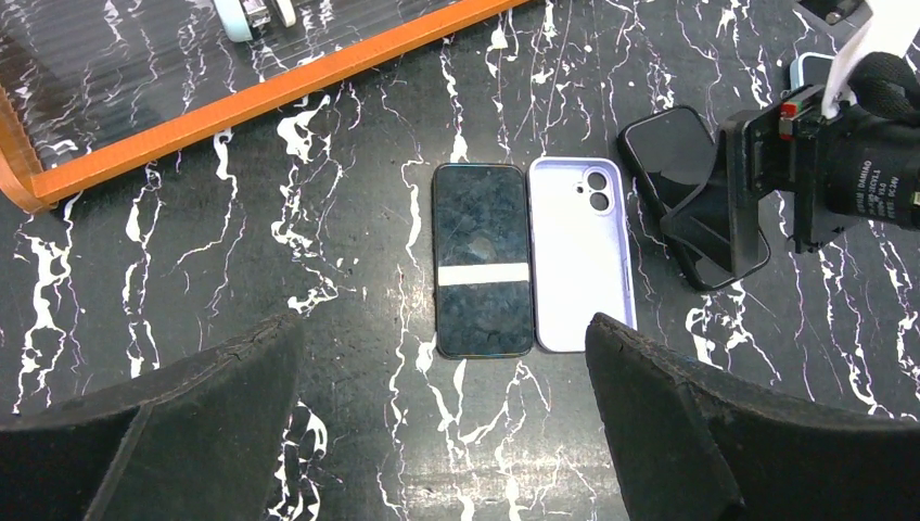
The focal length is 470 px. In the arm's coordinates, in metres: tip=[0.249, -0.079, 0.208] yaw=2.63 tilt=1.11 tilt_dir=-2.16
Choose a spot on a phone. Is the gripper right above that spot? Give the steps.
Phone: at (484, 295)
Spot straight below the gripper: (408, 349)
Offset right in the image ≈ 0.056 m
Offset up in the image ≈ 0.039 m
Image right, in the arm's axes = (cos(yaw), sin(yaw)) = (cos(2.63), sin(2.63)) = (-0.872, 0.490)
Image up, in the arm's axes = (-sin(yaw), cos(yaw)) = (-0.490, -0.872)
Move = offset right × image right + offset up × image up = 0.056 × (-0.872, 0.490) + 0.039 × (-0.490, -0.872) = (-0.068, -0.007) m
Goal = tip + move = (0.249, -0.079) + (-0.068, -0.007) = (0.181, -0.086) m
Distance to move = √((-0.068)² + (-0.007)²) = 0.068 m
Lined up (within 0.02 m)? 0.068 ≥ 0.02, so no
